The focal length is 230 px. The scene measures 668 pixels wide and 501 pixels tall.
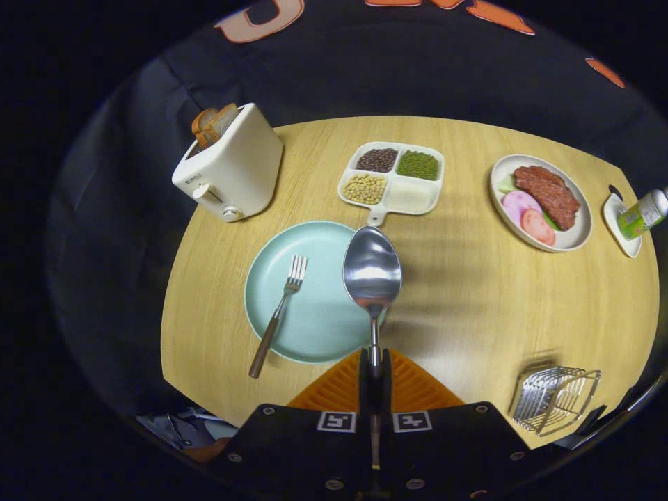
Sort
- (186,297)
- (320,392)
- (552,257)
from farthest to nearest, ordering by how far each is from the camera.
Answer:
(186,297) → (552,257) → (320,392)

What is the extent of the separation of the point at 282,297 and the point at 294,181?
10.08 inches

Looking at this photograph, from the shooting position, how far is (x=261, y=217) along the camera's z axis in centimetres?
40.9

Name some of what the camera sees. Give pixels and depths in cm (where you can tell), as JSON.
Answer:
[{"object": "spoon", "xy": [372, 270], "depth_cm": 15.2}, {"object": "fork", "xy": [268, 336], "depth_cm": 26.9}, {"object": "tabletop", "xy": [481, 306], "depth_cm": 23.8}, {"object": "pale green plate", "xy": [314, 327], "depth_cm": 28.9}, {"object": "small white dish", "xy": [631, 248]}, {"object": "small bottle", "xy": [645, 212]}]

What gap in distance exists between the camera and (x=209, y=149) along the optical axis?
0.887 feet

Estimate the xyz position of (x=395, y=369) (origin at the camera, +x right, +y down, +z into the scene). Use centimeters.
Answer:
(3.1, 7.4, 10.5)

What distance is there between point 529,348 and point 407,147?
424mm

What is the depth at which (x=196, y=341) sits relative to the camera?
13.80 inches

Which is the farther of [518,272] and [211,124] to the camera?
[211,124]

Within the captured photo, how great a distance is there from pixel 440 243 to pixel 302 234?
0.200 meters

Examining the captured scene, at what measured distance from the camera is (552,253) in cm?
21.8

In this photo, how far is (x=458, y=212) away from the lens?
29.7cm

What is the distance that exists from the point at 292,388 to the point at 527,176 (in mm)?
524

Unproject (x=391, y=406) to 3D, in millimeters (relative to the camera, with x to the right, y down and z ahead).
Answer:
(20, 73, 70)

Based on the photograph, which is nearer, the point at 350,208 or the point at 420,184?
the point at 420,184

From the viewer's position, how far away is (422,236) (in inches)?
11.89

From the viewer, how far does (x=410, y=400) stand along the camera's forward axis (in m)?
0.074

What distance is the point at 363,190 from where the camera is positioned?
350mm
